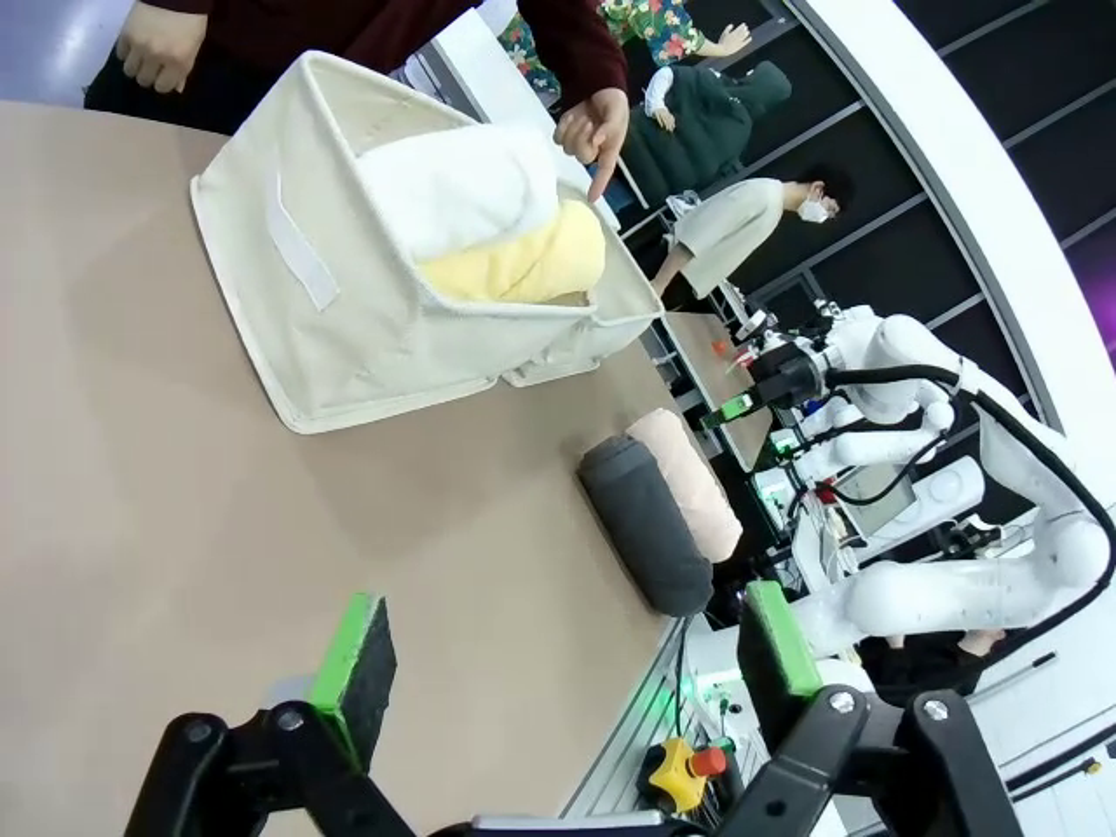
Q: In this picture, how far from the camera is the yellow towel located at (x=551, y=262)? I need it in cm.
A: About 50.5 centimeters
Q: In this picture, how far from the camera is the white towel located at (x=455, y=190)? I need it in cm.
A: About 39.4 centimeters
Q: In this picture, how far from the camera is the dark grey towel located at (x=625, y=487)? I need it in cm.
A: About 64.1 centimeters
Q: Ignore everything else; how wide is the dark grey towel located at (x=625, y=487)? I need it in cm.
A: About 7.7 centimeters
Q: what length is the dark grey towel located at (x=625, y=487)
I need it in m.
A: About 0.204 meters
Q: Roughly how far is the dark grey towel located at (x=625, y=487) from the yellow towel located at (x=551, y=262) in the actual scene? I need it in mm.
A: About 249 millimeters
